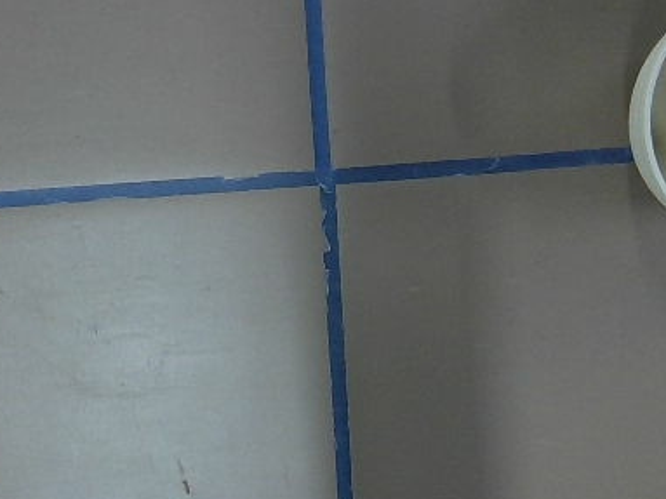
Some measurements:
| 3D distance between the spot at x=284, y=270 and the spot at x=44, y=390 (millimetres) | 174 |
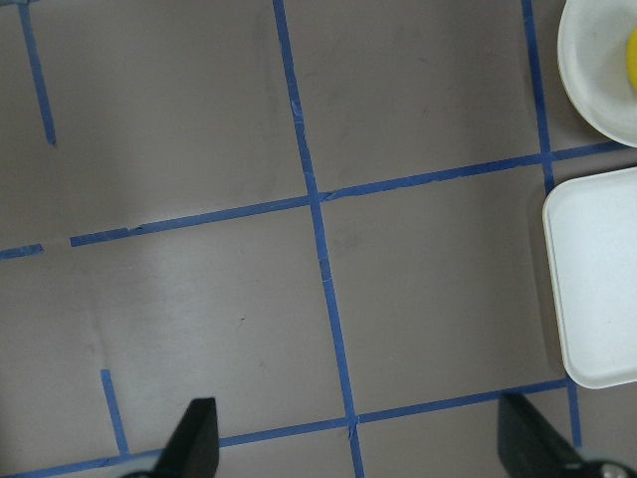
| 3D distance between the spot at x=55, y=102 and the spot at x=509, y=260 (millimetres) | 481 |
